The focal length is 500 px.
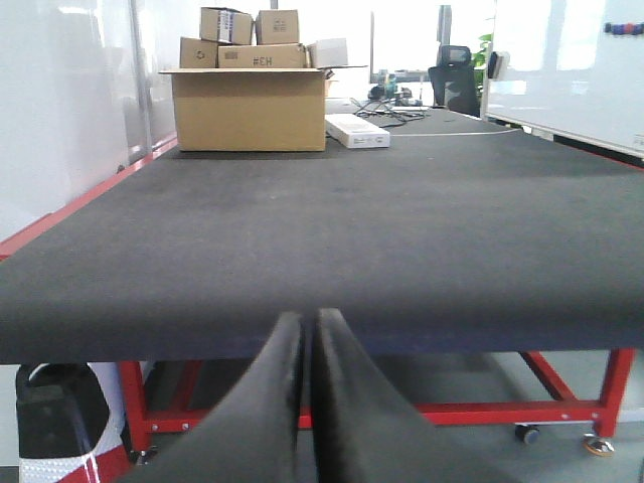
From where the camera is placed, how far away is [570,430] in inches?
55.49

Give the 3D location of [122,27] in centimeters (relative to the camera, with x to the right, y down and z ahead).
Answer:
(-53.4, -54.2, 140.8)

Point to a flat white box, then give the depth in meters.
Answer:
(357, 132), 1.603 meters

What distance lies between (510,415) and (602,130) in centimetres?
85.3

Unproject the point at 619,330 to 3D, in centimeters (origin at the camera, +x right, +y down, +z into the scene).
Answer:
(36.6, 13.1, 60.1)

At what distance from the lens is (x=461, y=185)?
3.591ft

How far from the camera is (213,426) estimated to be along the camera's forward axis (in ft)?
0.24

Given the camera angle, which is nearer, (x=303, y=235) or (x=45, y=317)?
(x=45, y=317)

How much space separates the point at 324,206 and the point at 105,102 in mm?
705

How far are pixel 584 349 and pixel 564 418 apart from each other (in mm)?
987

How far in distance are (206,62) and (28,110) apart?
63.2cm

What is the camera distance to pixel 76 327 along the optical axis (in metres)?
0.58

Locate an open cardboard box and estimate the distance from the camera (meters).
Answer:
(249, 112), 1.485 meters

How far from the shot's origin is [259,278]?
65.0cm

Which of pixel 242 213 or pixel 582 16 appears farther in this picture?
pixel 582 16

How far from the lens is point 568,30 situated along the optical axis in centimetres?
161.7

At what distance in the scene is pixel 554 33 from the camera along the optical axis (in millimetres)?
1700

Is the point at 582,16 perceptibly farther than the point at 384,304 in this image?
Yes

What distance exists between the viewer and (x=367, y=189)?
1071 mm
